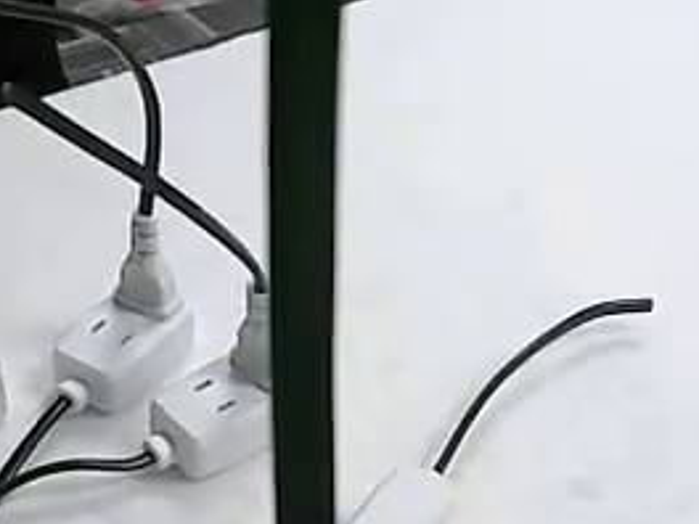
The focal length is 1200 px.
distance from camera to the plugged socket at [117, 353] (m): 0.359
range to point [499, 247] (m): 0.452
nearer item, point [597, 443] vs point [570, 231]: point [597, 443]
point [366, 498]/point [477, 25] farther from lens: point [477, 25]
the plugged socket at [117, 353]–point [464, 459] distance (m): 0.110
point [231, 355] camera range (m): 0.365
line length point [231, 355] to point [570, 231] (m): 0.155
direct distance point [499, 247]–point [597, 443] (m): 0.094
